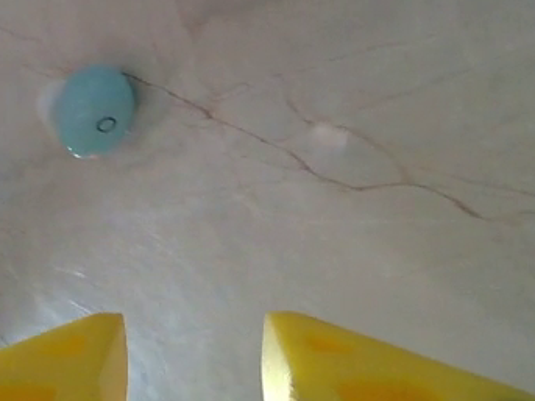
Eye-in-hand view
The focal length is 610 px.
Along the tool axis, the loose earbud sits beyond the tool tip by 2 in.
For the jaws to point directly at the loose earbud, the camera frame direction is up.
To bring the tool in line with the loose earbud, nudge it left.
